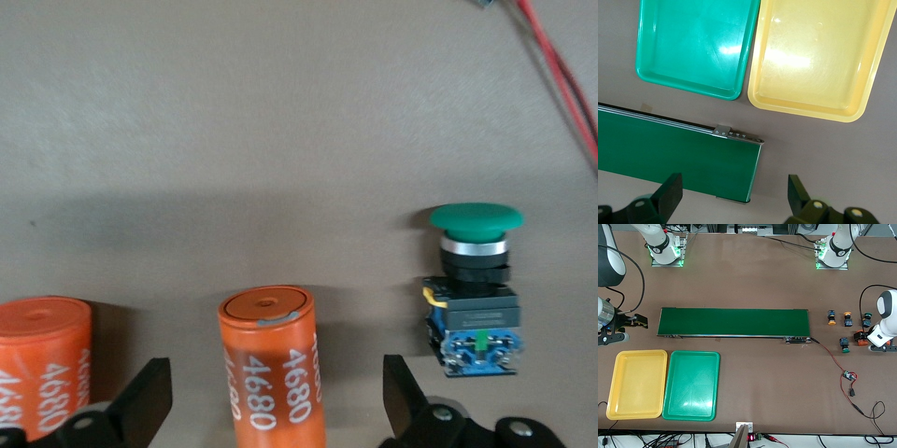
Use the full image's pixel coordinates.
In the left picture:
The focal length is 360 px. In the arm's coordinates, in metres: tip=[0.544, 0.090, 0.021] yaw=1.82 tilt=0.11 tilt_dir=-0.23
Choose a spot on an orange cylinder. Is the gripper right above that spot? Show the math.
Orange cylinder: at (272, 364)
Where the gripper would land: (279, 364)
Error right in the picture ≈ -0.002 m
Error up in the picture ≈ 0.006 m
Picture right, in the arm's axes = (cos(yaw), sin(yaw)) = (cos(1.82), sin(1.82)) = (-0.247, 0.969)
Picture up, in the arm's axes = (-sin(yaw), cos(yaw)) = (-0.969, -0.247)
Move = error right × picture right + error up × picture up = -0.002 × (-0.247, 0.969) + 0.006 × (-0.969, -0.247) = (-0.005, -0.003) m
Target = tip + move = (0.544, 0.090) + (-0.005, -0.003) = (0.539, 0.087) m
Length of the move = √((-0.005)² + (-0.003)²) = 0.006 m
Lined up (within 0.02 m)? 0.006 < 0.02, so yes
